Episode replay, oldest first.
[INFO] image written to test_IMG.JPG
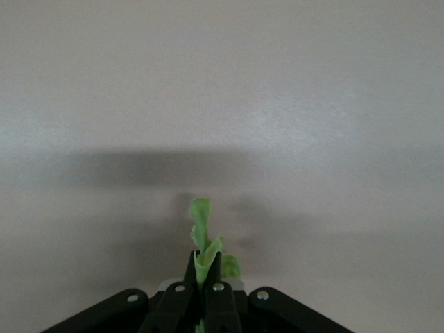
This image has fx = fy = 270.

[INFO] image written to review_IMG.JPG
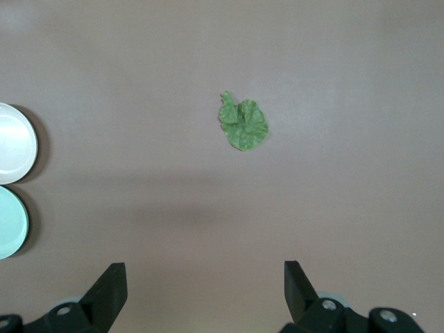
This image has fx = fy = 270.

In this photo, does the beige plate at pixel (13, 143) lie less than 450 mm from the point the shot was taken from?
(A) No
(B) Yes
A

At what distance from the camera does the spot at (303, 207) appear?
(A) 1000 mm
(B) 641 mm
B

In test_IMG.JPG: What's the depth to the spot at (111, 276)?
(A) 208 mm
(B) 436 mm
A

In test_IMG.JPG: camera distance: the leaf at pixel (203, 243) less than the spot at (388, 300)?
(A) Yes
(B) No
A

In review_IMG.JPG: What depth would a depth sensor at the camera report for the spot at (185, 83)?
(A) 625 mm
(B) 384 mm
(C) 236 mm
A

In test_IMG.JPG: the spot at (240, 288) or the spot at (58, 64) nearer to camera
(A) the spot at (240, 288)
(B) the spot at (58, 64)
A

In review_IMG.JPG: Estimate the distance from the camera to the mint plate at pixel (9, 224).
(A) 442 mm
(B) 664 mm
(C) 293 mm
B

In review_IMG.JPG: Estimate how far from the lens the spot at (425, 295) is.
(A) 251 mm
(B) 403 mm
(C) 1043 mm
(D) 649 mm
D

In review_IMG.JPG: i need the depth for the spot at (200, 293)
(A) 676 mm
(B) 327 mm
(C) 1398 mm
A

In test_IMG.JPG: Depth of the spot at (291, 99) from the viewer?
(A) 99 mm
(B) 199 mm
B

